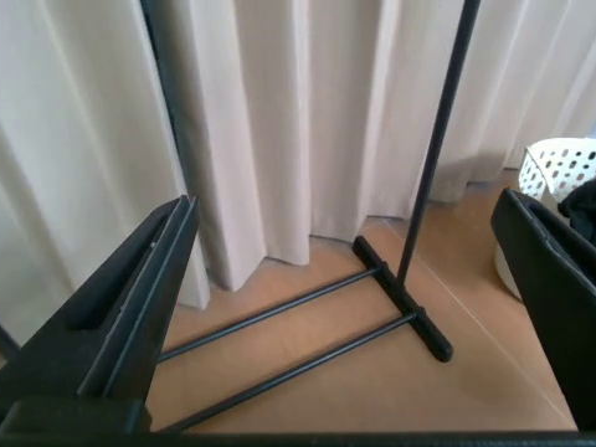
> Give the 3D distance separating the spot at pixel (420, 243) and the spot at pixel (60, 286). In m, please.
0.907
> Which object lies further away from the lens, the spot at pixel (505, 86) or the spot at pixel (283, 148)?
spot at pixel (505, 86)
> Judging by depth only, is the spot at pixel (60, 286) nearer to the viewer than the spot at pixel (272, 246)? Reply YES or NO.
YES
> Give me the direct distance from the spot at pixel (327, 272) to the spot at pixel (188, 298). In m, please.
0.367
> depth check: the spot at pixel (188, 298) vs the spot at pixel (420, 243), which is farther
spot at pixel (420, 243)
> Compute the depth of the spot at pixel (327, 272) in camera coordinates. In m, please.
1.111
